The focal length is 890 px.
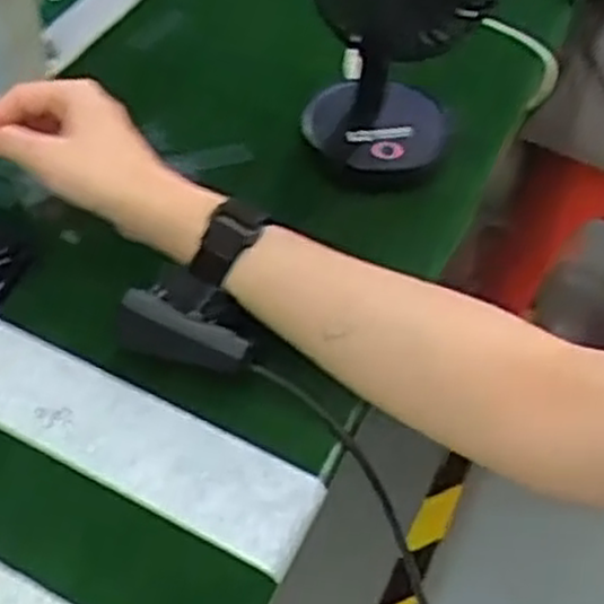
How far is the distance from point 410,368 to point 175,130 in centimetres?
54.9

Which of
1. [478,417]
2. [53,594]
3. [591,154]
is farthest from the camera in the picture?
[591,154]

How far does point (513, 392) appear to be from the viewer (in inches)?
16.60

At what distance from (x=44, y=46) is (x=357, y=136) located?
233mm

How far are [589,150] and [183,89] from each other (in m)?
0.610

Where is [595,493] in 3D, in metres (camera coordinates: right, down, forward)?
(0.131, 0.086, 0.410)

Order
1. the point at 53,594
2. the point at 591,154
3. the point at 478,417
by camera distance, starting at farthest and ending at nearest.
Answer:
the point at 591,154 → the point at 478,417 → the point at 53,594

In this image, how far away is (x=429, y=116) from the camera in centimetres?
60.0

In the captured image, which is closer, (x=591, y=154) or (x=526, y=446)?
(x=526, y=446)

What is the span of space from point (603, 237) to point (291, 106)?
4.084 ft

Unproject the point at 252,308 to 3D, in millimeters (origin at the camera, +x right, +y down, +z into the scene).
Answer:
(-25, 3, 446)

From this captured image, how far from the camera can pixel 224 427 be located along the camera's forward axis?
1.459ft

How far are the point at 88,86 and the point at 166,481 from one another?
22.1cm

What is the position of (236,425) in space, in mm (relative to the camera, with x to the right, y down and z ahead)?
(-33, 62, 444)

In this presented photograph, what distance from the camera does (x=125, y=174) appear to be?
0.457m

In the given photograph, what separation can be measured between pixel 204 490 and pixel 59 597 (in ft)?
0.270

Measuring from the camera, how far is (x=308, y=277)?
1.485 ft

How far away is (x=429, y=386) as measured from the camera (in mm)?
431

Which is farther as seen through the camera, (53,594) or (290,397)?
(290,397)

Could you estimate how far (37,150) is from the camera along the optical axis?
1.514ft

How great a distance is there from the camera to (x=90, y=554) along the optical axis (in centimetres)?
39.4

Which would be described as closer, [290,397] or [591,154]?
[290,397]

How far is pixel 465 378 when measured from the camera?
430 mm
